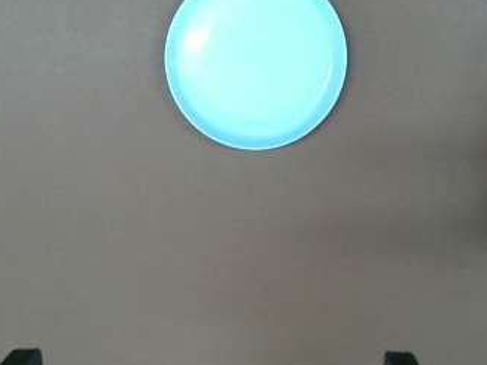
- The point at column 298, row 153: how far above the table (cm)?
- ~0.0 centimetres
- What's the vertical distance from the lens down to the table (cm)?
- ~61.7 centimetres
